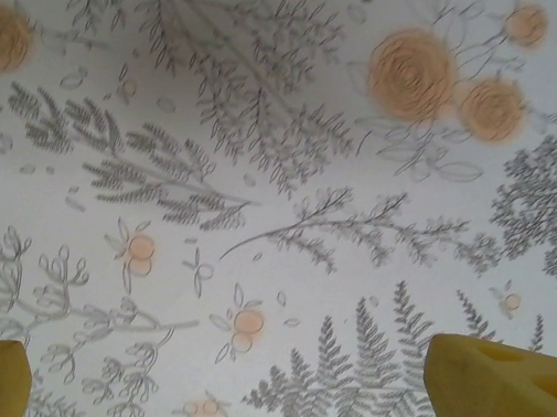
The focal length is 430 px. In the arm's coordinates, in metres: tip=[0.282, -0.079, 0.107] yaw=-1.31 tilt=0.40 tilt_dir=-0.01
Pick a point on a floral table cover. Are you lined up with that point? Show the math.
Floral table cover: at (211, 168)
Where the gripper would land: (200, 263)
Offset right in the picture ~ 0.005 m
Offset up in the picture ~ 0.042 m
Picture right, in the arm's axes = (cos(yaw), sin(yaw)) = (cos(-1.31), sin(-1.31)) = (0.258, -0.966)
Picture up, in the arm's axes = (-sin(yaw), cos(yaw)) = (0.966, 0.258)
Move = offset right * picture right + offset up * picture up = 0.005 * (0.258, -0.966) + 0.042 * (0.966, 0.258) = (0.042, 0.006) m
New position = tip + move = (0.282, -0.079) + (0.042, 0.006) = (0.324, -0.073) m
Distance to move = sqrt(0.042**2 + 0.006**2) = 0.042 m
Lined up (within 0.02 m)? 0.042 >= 0.02, so no
